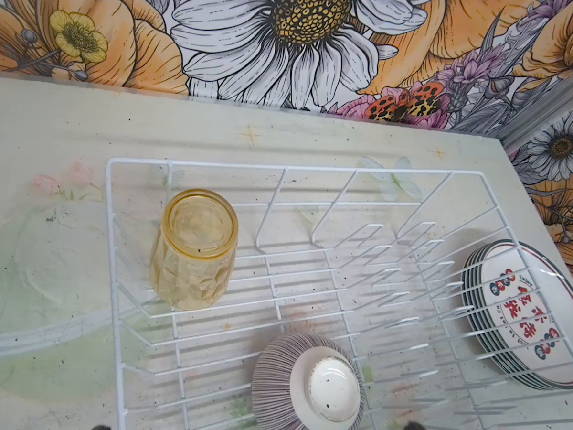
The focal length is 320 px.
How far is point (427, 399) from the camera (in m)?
0.39
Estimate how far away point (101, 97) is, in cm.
41.5
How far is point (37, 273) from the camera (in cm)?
31.3
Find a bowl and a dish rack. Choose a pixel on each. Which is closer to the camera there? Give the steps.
Bowl: pixel (306, 384), depth ≈ 27.3 cm
Dish rack: pixel (351, 261), depth ≈ 43.6 cm
Comparison: 27.3 < 43.6
Closer: bowl
